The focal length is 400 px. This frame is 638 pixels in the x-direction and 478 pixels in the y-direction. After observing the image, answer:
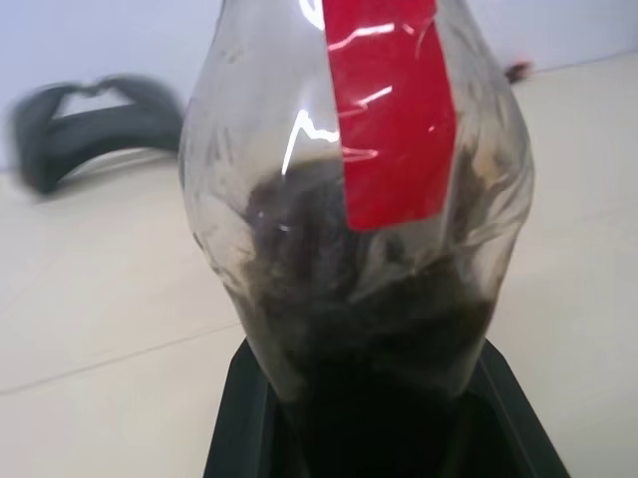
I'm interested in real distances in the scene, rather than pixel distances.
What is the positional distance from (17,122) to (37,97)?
29mm

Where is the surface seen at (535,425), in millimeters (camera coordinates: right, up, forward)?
(36, -31, 64)

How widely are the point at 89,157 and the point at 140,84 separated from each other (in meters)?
0.090

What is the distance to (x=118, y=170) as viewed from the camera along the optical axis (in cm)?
39.5

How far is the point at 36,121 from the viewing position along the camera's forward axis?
339mm

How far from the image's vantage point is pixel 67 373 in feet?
0.582

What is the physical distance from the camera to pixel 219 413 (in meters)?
0.066

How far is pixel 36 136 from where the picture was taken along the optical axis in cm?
34.2

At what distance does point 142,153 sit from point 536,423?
0.451m

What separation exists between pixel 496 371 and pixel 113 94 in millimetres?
404

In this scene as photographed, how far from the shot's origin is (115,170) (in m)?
0.396

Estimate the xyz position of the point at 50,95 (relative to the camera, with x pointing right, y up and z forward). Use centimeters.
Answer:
(-23.4, 12.7, 33.9)

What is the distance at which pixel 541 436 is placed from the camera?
63 mm

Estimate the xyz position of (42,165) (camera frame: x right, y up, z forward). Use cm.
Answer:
(-24.7, 6.6, 34.8)

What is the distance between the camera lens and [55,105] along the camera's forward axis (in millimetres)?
346

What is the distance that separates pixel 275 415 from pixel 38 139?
391mm

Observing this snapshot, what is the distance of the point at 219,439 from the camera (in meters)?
0.062
